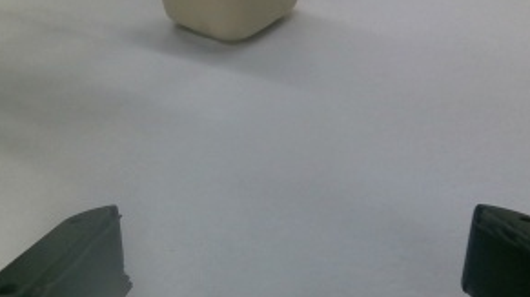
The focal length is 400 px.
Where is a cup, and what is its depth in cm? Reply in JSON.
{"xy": [230, 6], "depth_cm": 24.7}
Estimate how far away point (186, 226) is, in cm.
16.9
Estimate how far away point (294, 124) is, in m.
0.210
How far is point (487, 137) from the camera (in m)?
0.195
